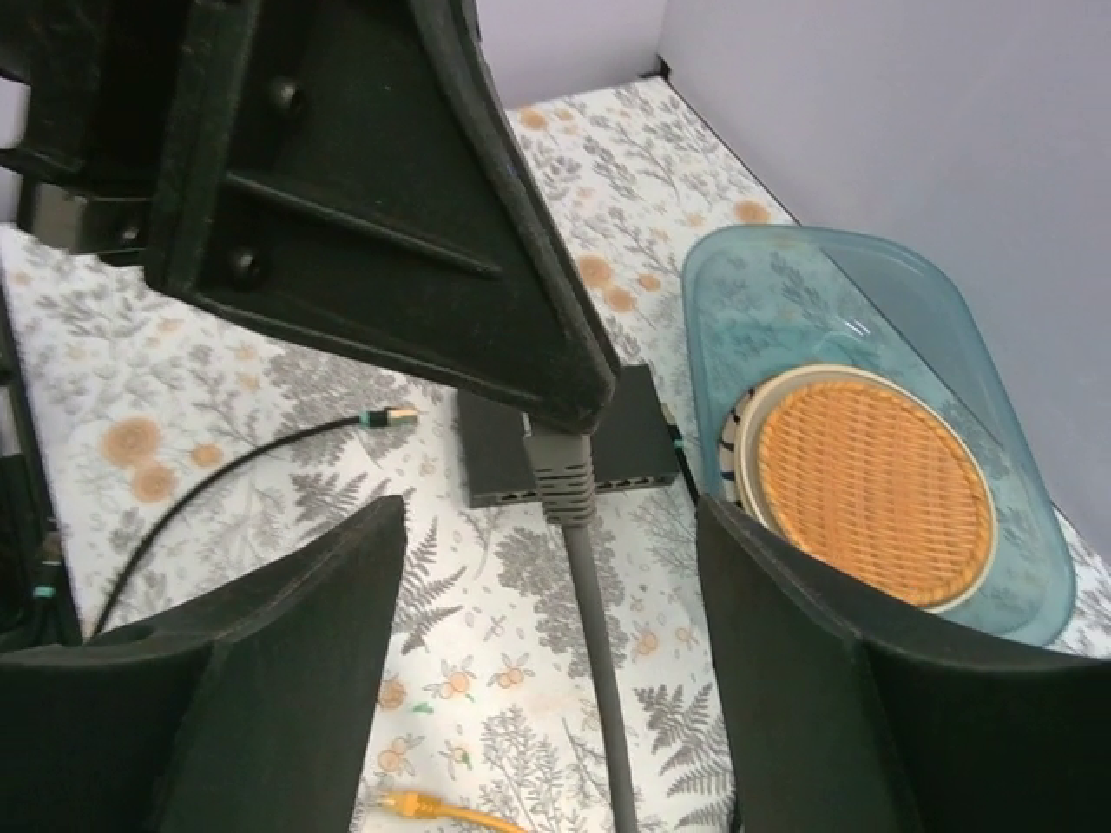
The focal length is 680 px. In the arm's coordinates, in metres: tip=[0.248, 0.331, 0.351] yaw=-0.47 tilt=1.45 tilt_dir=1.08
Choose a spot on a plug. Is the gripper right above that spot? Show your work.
Plug: pixel (558, 471)
Where the gripper would land: (549, 513)
Offset right in the image ~ 0.001 m
Offset up in the image ~ 0.006 m
Image right, in the arm's axes = (cos(yaw), sin(yaw)) = (cos(-0.47), sin(-0.47)) = (0.892, -0.453)
Image up, in the arm's axes = (-sin(yaw), cos(yaw)) = (0.453, 0.892)
Move = offset right * image right + offset up * image up = 0.001 * (0.892, -0.453) + 0.006 * (0.453, 0.892) = (0.004, 0.005) m
Goal = tip + move = (0.248, 0.331) + (0.004, 0.005) = (0.252, 0.336) m
Length of the move = sqrt(0.004**2 + 0.005**2) = 0.006 m
Lined up (within 0.02 m)? 0.006 < 0.02, so yes
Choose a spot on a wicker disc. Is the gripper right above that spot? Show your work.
Wicker disc: pixel (868, 488)
Where the gripper would land: (549, 513)
Offset right in the image ~ 0.273 m
Offset up in the image ~ 0.171 m
Image right, in the arm's axes = (cos(yaw), sin(yaw)) = (cos(-0.47), sin(-0.47)) = (0.892, -0.453)
Image up, in the arm's axes = (-sin(yaw), cos(yaw)) = (0.453, 0.892)
Move = offset right * image right + offset up * image up = 0.273 * (0.892, -0.453) + 0.171 * (0.453, 0.892) = (0.321, 0.029) m
Goal = tip + move = (0.248, 0.331) + (0.321, 0.029) = (0.569, 0.360) m
Length of the move = sqrt(0.321**2 + 0.029**2) = 0.322 m
Lined up (within 0.02 m)? 0.322 >= 0.02, so no
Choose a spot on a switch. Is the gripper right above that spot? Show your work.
Switch: pixel (639, 445)
Where the gripper would land: (549, 513)
Offset right in the image ~ 0.104 m
Offset up in the image ~ 0.206 m
Image right, in the arm's axes = (cos(yaw), sin(yaw)) = (cos(-0.47), sin(-0.47)) = (0.892, -0.453)
Image up, in the arm's axes = (-sin(yaw), cos(yaw)) = (0.453, 0.892)
Move = offset right * image right + offset up * image up = 0.104 * (0.892, -0.453) + 0.206 * (0.453, 0.892) = (0.186, 0.137) m
Goal = tip + move = (0.248, 0.331) + (0.186, 0.137) = (0.434, 0.468) m
Length of the move = sqrt(0.186**2 + 0.137**2) = 0.231 m
Lined up (within 0.02 m)? 0.231 >= 0.02, so no
